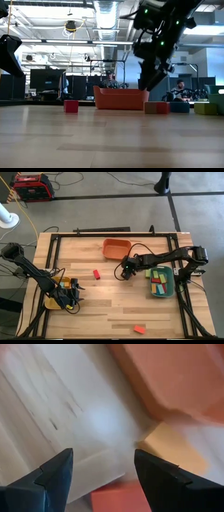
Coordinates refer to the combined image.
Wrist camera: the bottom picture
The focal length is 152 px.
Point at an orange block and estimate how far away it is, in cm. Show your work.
Location: (172, 452)
Edge pixels: (148, 434), (205, 460)
Size in the image = sqrt((205 - 148)^2 + (460 - 434)^2) = 63 px
Physical size ≈ 5.8 cm
Distance from the camera = focal length * physical size / size in the image = 152 * 5.8 / 63 = 14.0 cm
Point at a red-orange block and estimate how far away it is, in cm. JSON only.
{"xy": [121, 497], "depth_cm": 14.2}
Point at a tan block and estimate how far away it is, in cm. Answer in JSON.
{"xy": [95, 466], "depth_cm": 16.8}
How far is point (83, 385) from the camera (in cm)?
18.1
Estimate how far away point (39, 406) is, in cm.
17.7
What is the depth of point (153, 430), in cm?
14.7
